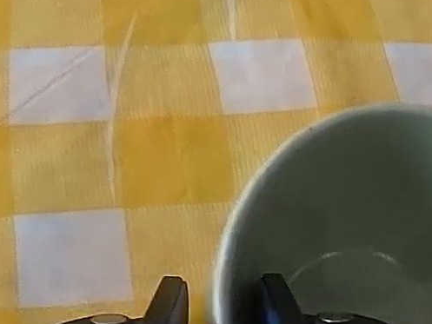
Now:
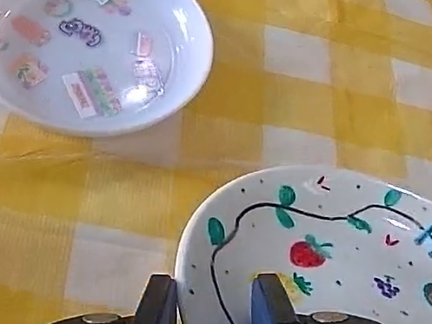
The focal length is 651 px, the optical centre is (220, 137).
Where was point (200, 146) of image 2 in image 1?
out of view
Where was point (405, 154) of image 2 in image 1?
out of view
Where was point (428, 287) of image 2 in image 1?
out of view
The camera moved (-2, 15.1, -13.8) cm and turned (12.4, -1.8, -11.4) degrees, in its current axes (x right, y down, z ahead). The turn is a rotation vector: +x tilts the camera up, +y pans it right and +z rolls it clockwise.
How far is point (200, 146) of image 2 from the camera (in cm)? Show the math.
In image 1: out of view, so can't triangulate
Depth by eye ≈ 23.9 cm
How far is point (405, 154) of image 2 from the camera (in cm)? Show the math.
In image 1: out of view, so can't triangulate
Depth by eye ≈ 26.6 cm
